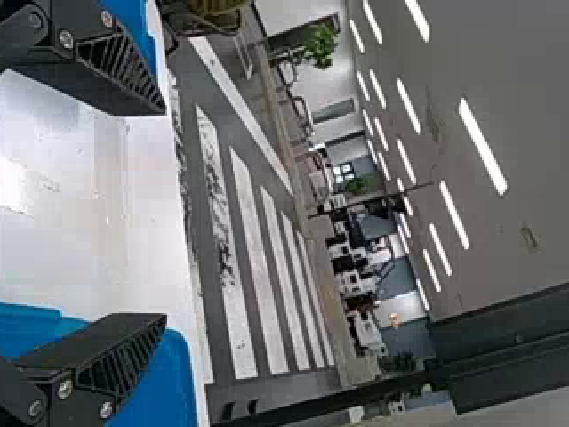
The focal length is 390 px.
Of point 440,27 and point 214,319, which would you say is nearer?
point 214,319

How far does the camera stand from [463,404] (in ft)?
4.711

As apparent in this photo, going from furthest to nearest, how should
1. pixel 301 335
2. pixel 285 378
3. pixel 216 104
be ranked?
1. pixel 301 335
2. pixel 216 104
3. pixel 285 378

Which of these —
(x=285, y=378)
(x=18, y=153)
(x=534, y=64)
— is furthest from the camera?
(x=285, y=378)

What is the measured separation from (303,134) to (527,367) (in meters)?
6.060

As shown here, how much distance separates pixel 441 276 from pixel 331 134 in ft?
11.698

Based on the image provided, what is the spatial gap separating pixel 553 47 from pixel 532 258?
231.9 centimetres

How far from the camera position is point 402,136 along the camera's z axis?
6842 mm

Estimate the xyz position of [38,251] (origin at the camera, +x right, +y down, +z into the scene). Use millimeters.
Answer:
(-217, 34, 351)

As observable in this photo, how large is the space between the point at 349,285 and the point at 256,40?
197.63 inches

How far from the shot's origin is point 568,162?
2.881 meters

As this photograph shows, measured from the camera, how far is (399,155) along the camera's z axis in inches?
274.84

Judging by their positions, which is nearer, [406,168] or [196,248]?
[196,248]

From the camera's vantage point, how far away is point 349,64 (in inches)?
266.79

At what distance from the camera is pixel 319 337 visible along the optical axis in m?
5.626

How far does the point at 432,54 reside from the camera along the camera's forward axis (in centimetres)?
490.3

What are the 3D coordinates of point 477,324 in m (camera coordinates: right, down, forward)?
(0.766, 0.441, 1.489)

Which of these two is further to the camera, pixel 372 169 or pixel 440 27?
pixel 372 169

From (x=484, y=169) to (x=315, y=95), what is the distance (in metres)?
3.391

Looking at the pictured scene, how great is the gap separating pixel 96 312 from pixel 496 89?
4149 millimetres

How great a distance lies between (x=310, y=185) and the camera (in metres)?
7.251

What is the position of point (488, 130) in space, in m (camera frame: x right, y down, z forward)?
(2.243, -0.911, 4.119)

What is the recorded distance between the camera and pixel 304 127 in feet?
23.123
